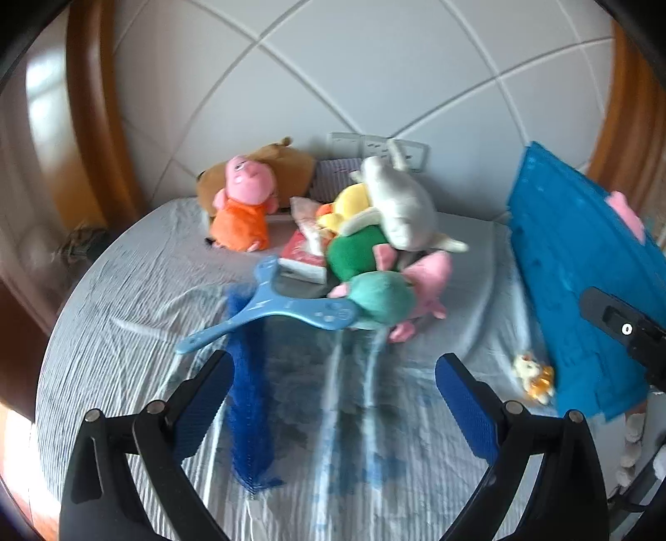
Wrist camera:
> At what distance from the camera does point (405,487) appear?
About 238 millimetres.
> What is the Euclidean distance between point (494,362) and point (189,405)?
About 451 millimetres.
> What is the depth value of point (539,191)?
About 379 millimetres.
